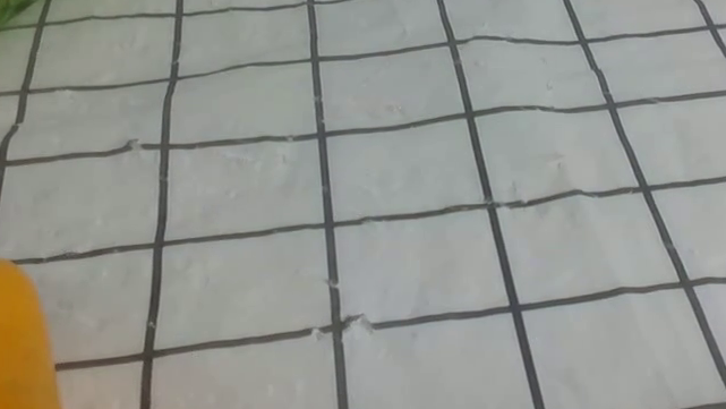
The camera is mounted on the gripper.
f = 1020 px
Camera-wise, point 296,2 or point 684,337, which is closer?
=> point 684,337
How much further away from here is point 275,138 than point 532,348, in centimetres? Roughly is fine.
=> 6 centimeters
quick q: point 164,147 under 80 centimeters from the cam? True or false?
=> true
